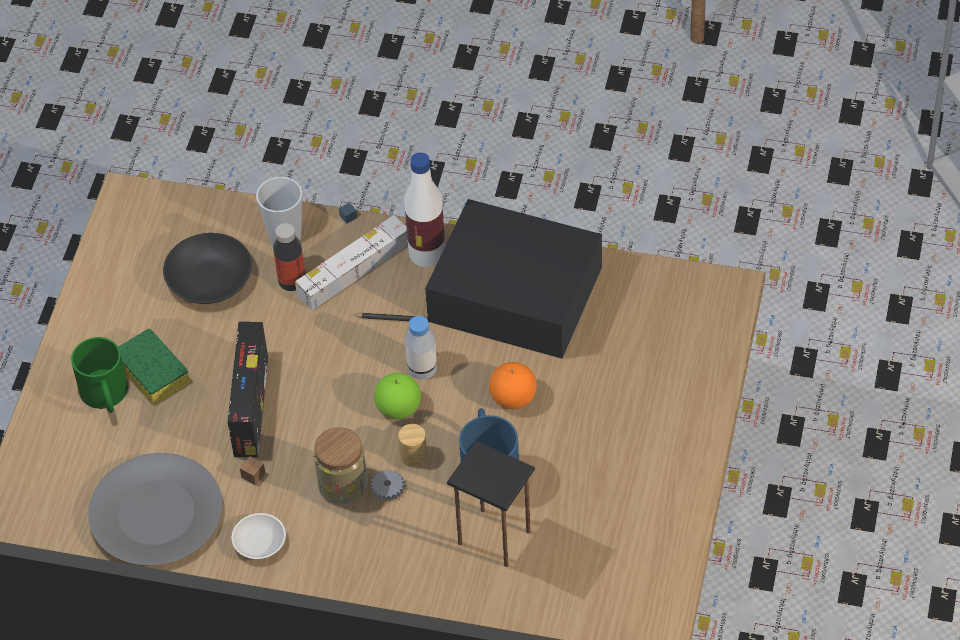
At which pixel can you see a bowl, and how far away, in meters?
[258, 536], 4.254 meters

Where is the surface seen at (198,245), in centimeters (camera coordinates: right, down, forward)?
(-45.5, -12.0, 457.8)

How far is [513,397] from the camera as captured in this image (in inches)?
170.78

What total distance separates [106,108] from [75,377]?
1.405 metres

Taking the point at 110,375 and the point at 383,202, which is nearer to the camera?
the point at 110,375

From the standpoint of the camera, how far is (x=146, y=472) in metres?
4.325

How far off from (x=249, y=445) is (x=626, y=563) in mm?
604

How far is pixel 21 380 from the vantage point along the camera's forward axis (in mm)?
5284

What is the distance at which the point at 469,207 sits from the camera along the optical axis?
451.7 centimetres

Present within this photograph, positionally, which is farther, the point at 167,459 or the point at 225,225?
the point at 225,225

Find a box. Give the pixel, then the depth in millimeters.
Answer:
(248, 389), 4308 millimeters

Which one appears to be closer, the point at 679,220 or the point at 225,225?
the point at 225,225

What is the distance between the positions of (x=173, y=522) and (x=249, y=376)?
9.85 inches

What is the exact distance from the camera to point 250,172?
5572 mm

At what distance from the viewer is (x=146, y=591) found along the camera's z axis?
3.919 meters

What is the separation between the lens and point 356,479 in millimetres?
4247

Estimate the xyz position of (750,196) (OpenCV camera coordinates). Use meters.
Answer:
(0.524, -0.239, 5.491)

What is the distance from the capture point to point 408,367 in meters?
4.421

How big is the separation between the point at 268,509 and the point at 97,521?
0.257 meters
